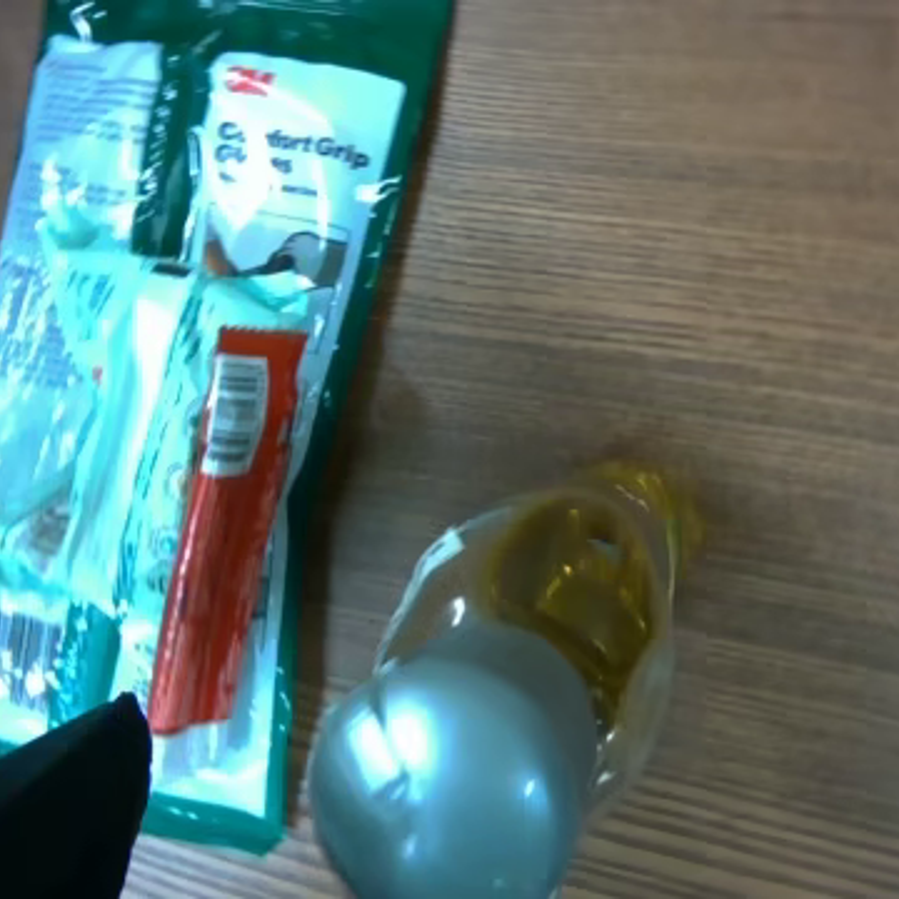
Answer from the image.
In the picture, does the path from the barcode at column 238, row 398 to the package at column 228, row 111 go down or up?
Up
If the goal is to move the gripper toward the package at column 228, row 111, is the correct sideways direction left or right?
Left
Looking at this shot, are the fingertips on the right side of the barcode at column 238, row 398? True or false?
True
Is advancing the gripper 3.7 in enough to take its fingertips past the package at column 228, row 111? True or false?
False
